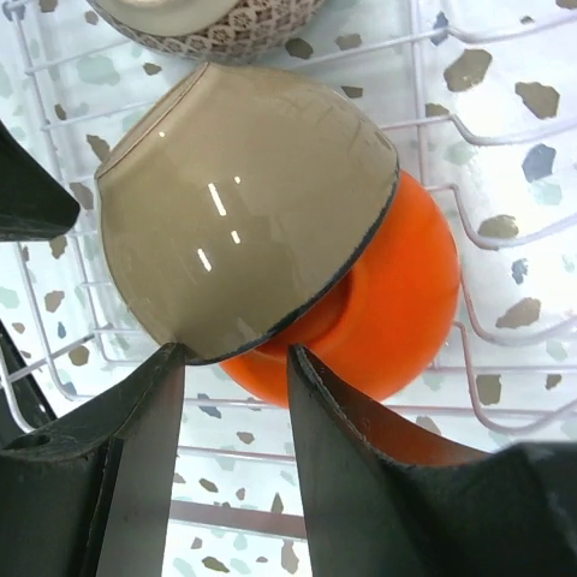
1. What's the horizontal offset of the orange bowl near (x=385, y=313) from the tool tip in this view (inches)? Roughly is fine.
right: 2 inches
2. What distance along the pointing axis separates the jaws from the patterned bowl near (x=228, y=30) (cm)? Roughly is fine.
about 10 centimeters
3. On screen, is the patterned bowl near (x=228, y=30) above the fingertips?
yes
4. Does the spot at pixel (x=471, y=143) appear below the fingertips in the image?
no
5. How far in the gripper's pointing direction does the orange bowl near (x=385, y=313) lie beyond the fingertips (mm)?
about 17 millimeters
